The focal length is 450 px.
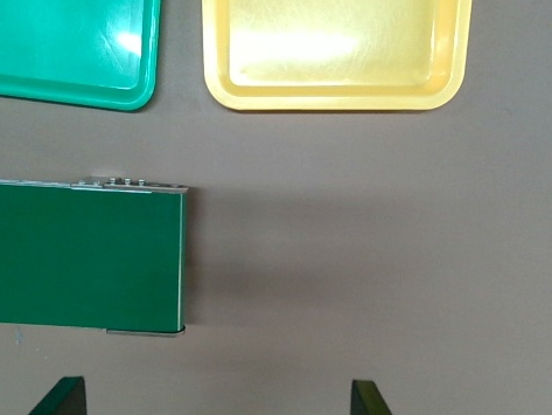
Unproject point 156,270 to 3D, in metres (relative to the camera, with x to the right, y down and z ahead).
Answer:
(-0.122, 0.065, 0.456)

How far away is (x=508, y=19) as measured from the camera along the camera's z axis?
48.9 centimetres

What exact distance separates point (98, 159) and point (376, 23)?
333 millimetres

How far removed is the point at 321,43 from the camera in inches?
19.11

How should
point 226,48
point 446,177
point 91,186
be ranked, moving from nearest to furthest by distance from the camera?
1. point 91,186
2. point 226,48
3. point 446,177

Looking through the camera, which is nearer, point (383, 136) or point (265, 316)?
point (383, 136)

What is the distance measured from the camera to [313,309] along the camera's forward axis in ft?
1.782

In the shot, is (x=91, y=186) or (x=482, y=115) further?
(x=482, y=115)

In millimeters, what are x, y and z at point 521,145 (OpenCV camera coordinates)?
(271, -68, 516)

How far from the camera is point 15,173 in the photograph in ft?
1.627

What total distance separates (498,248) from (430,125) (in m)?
0.168

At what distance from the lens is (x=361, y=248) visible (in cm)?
53.1

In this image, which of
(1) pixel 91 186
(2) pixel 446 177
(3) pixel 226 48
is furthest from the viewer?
(2) pixel 446 177

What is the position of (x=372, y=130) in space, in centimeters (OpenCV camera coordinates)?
(10.5, -8.4, 50.5)

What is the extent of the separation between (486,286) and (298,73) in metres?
0.334

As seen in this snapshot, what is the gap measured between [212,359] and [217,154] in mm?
252

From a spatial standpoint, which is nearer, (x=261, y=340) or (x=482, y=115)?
(x=482, y=115)

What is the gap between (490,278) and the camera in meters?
0.545

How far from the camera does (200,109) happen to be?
0.492 metres

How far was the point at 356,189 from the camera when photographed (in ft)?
1.698

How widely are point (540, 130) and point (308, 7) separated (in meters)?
0.288

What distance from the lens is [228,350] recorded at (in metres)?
0.550

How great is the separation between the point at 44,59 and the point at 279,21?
25.2 centimetres
